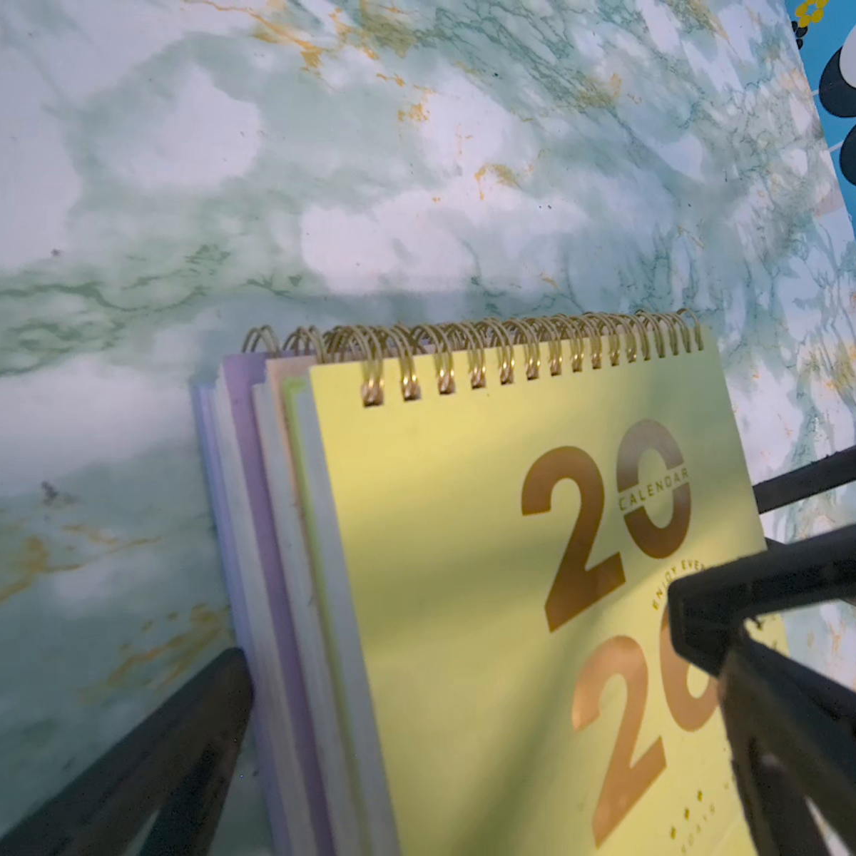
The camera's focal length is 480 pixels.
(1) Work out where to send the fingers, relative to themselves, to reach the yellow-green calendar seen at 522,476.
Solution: right by 1.0 cm, then up by 2.4 cm, then forward by 2.8 cm
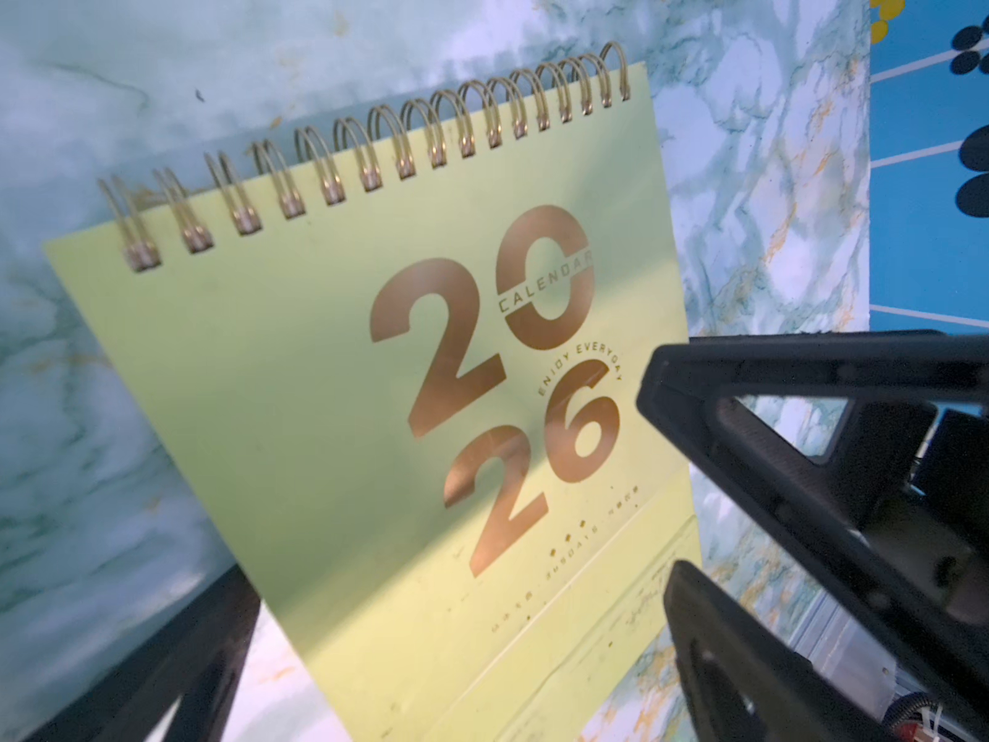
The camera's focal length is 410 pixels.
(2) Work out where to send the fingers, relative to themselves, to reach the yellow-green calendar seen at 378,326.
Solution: left by 1.7 cm, then up by 5.0 cm, then forward by 2.4 cm
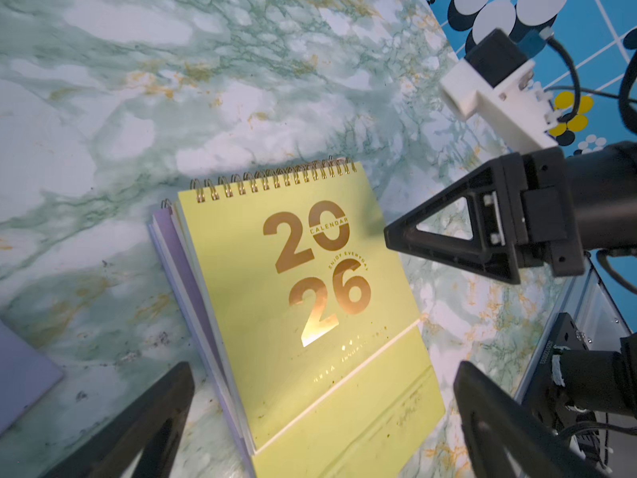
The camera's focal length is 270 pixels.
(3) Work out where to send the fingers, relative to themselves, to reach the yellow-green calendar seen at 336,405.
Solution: right by 1.1 cm, then down by 8.4 cm, then forward by 4.0 cm
